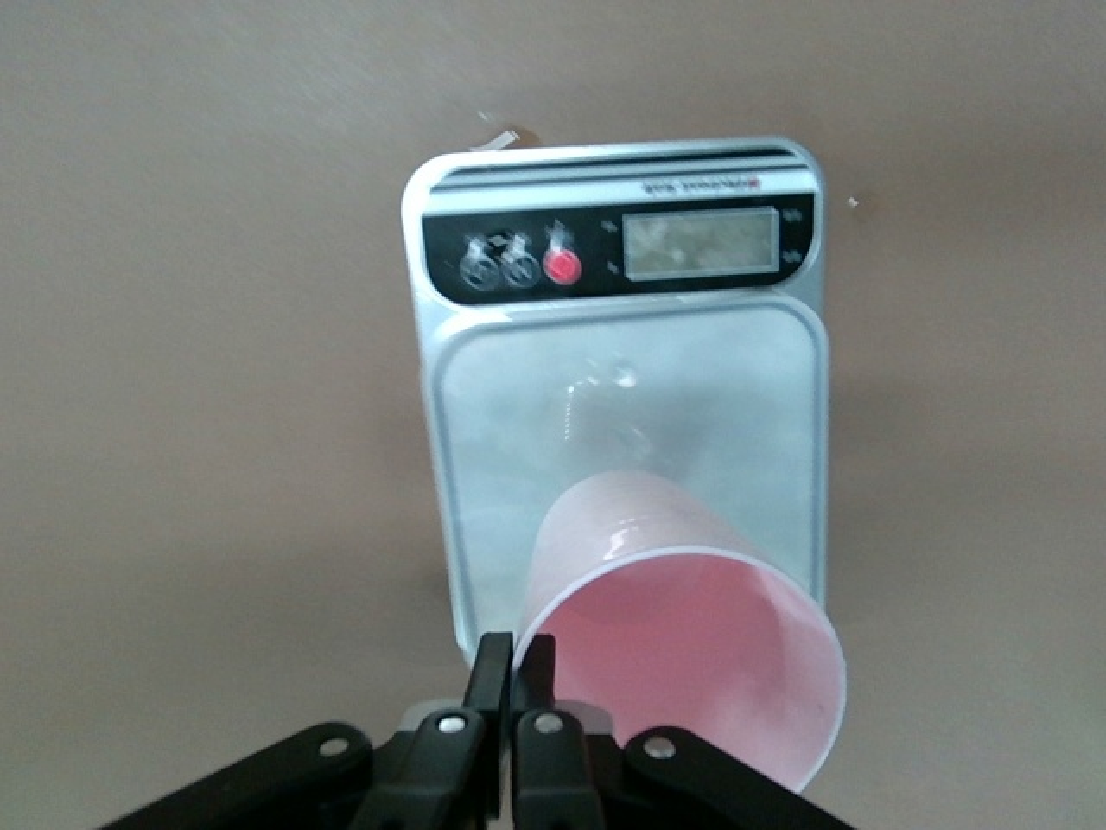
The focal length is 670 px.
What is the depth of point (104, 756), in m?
0.308
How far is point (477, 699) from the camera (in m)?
0.129
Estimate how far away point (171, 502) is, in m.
0.275
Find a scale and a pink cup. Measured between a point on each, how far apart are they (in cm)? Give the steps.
Scale: at (619, 298), depth ≈ 23.7 cm
Pink cup: at (681, 632), depth ≈ 20.4 cm
Gap in the image plane ≈ 10.9 cm
Depth gap = 23.7 − 20.4 = 3.3 cm
Distance = √(gap in the image plane² + depth gap²) = √(10.9² + 3.3²) = 11.4 cm
